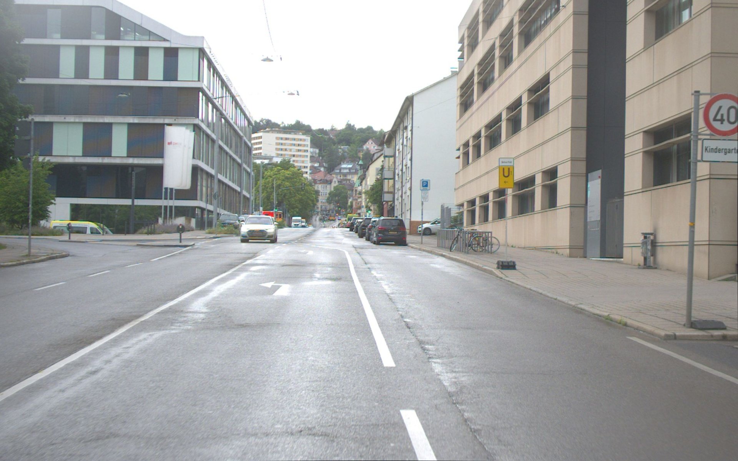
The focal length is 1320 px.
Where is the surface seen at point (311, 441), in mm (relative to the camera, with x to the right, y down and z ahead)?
(-369, 1432, 8794)

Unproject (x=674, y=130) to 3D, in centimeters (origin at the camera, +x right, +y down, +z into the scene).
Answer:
(911, -279, 3892)

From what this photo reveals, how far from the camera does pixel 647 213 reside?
131 ft

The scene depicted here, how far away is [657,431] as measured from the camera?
9.45 m

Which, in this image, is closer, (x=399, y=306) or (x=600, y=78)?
(x=399, y=306)

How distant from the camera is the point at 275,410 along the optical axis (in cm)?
1016

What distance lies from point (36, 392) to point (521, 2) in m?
62.6

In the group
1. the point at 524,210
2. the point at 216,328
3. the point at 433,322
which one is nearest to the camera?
the point at 216,328

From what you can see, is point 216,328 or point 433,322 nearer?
point 216,328

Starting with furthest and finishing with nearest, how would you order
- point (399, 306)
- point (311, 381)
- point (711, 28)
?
point (711, 28) → point (399, 306) → point (311, 381)

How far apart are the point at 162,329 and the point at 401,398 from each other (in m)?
6.54

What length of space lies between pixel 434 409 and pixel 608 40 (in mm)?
44916

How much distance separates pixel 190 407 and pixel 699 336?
898 centimetres

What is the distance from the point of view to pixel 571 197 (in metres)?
53.4

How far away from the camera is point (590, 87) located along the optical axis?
51.3 meters

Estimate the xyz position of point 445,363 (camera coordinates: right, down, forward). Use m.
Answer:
(0.81, 1.41, 13.52)

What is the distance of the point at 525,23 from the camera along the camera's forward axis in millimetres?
71044

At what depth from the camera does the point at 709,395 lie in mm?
11800

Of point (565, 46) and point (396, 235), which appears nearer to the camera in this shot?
point (565, 46)

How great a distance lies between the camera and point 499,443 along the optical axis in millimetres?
8882

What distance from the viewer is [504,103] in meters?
77.6

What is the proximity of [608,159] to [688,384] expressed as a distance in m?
41.6

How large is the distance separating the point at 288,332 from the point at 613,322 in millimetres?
5694
